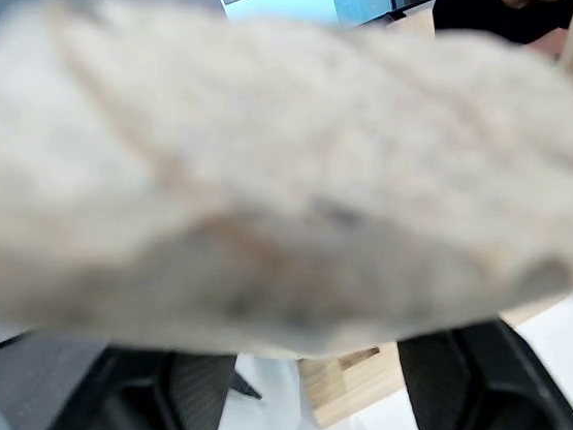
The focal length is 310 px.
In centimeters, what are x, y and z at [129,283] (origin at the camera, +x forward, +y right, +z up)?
(6.2, -3.0, -1.3)

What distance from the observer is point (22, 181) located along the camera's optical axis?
6.8 cm

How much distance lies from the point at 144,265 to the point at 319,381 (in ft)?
0.769

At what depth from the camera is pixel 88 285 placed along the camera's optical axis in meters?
0.061

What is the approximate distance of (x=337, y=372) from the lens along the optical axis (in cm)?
25.0

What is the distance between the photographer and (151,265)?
62 mm

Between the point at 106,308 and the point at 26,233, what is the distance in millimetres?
21

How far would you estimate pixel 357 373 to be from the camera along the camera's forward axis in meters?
0.245

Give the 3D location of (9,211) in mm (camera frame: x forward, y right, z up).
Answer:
(65, -54, 0)

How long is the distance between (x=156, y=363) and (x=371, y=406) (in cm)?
23.2

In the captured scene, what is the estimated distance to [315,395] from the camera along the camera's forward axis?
24.4 cm

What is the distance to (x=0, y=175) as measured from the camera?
0.068 metres

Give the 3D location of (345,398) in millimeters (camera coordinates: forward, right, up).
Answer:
(240, 47, -148)

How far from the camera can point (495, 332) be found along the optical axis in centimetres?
5.7

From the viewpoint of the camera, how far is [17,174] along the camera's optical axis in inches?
2.70
